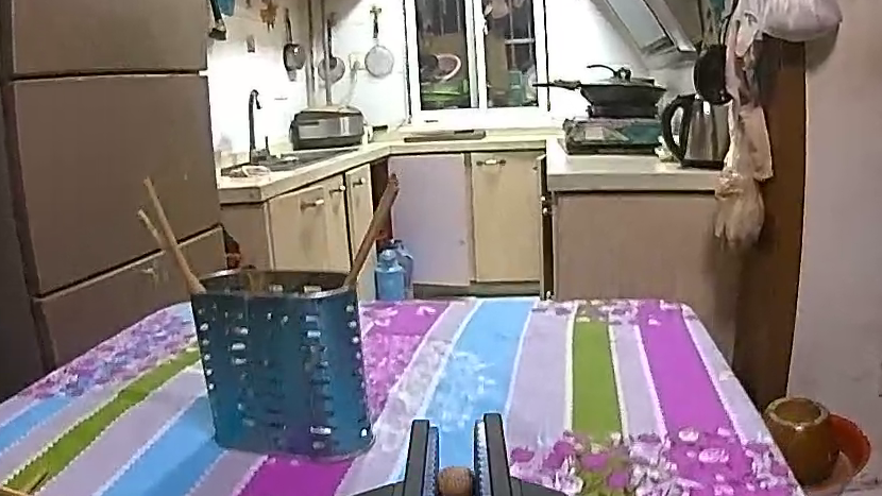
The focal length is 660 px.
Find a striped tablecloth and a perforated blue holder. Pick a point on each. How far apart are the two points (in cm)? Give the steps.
Striped tablecloth: pixel (604, 380), depth ≈ 62.5 cm
Perforated blue holder: pixel (285, 380), depth ≈ 49.9 cm
Offset across the image ≈ 28.2 cm
Depth offset = 62.5 - 49.9 = 12.6 cm
Straight-line distance = √(offset across the image² + depth offset²) = √(28.2² + 12.6²) = 30.9 cm
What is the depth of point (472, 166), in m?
3.135
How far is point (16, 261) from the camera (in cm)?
89.9
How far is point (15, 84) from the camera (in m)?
0.822
